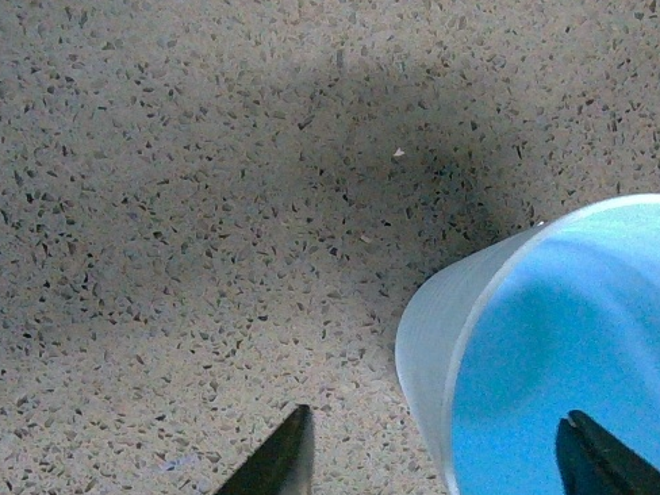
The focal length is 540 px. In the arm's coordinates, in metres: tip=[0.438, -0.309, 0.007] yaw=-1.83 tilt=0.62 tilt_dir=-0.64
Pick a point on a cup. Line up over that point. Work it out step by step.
Cup: pixel (629, 388)
Where the gripper would land: (431, 426)
Gap right in the image ≈ 0.064 m
Gap up in the image ≈ 0.005 m
Image right, in the arm's axes = (cos(yaw), sin(yaw)) = (cos(-1.83), sin(-1.83)) = (-0.256, -0.967)
Image up, in the arm's axes = (-sin(yaw), cos(yaw)) = (0.967, -0.256)
Move = gap right × image right + gap up × image up = 0.064 × (-0.256, -0.967) + 0.005 × (0.967, -0.256) = (-0.012, -0.063) m
Target = tip + move = (0.438, -0.309) + (-0.012, -0.063) = (0.426, -0.372) m
Length of the move = √((-0.012)² + (-0.063)²) = 0.064 m
Lined up to begin with (within 0.02 m)? 0.064 ≥ 0.02, so no
